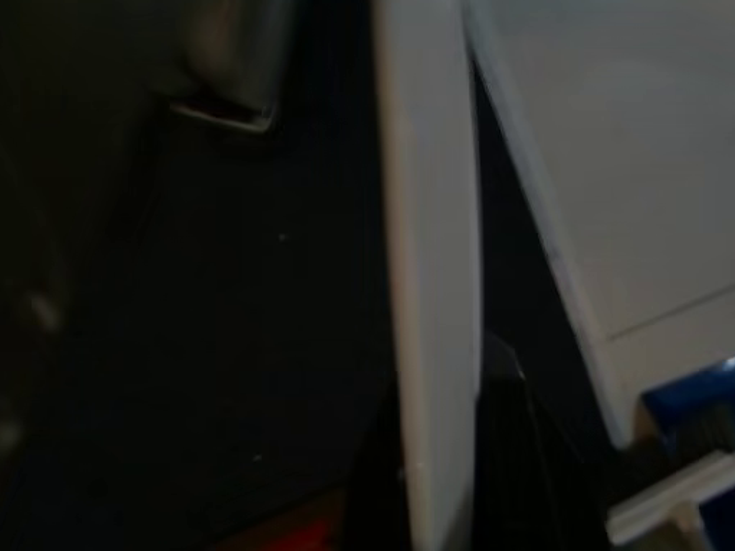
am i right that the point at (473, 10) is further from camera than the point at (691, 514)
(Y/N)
N.
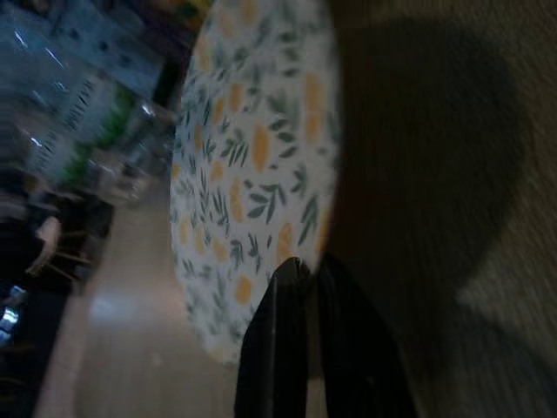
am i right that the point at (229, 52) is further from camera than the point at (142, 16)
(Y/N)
N.
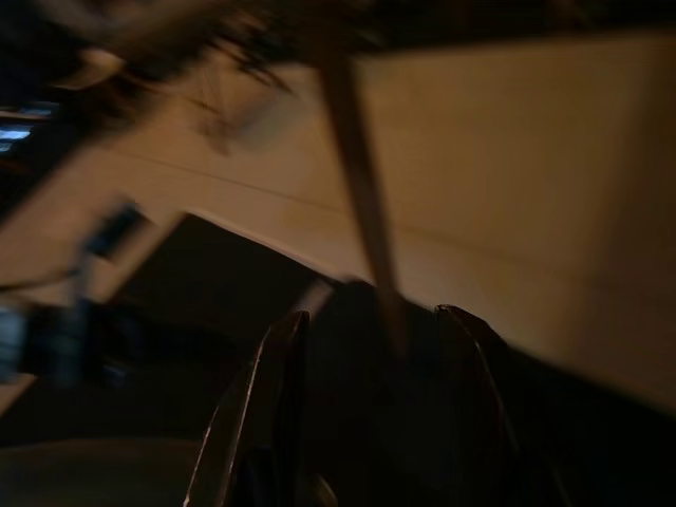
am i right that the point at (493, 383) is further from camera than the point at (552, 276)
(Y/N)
N.
